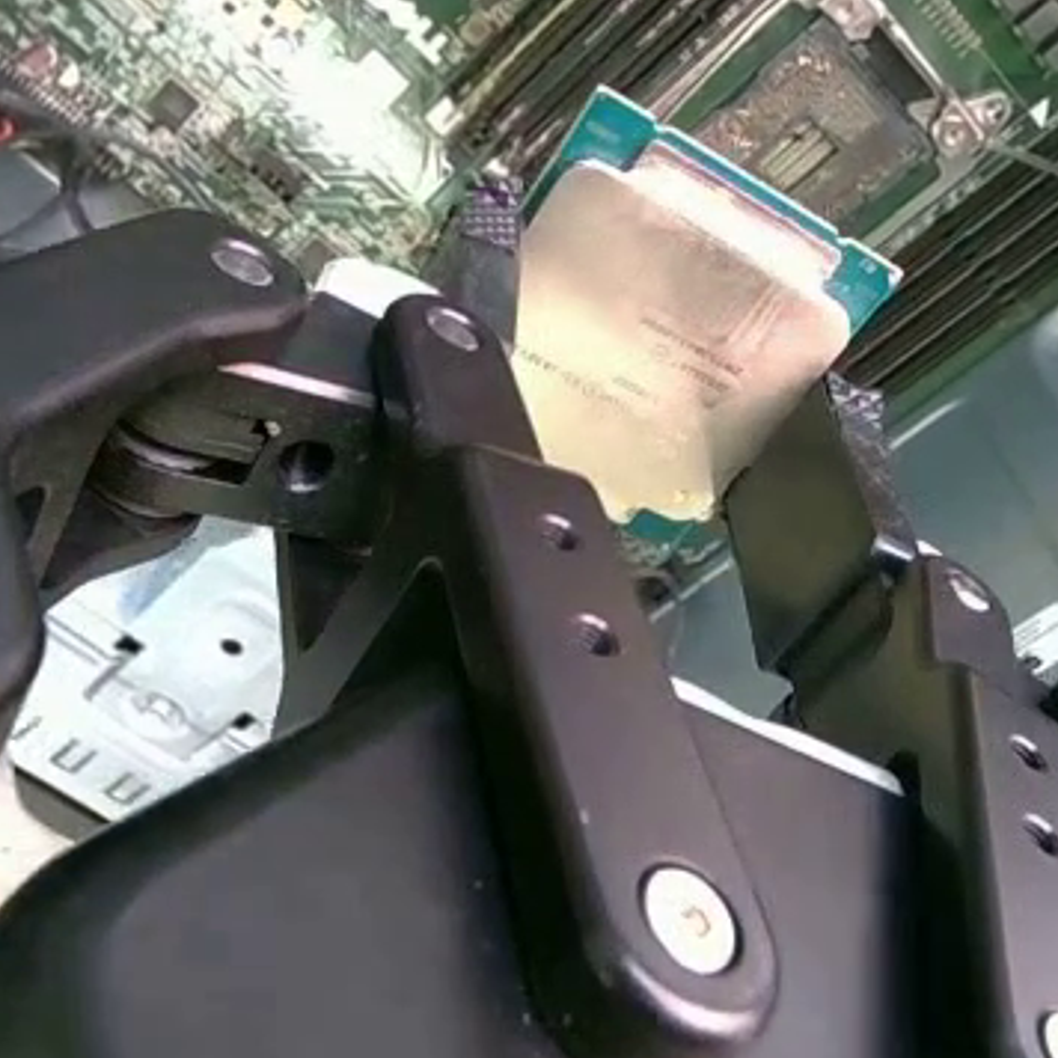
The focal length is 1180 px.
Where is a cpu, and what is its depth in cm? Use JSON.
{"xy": [667, 372], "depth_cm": 14.7}
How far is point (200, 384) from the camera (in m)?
0.097
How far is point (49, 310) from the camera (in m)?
0.086
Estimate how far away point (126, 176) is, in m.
0.336
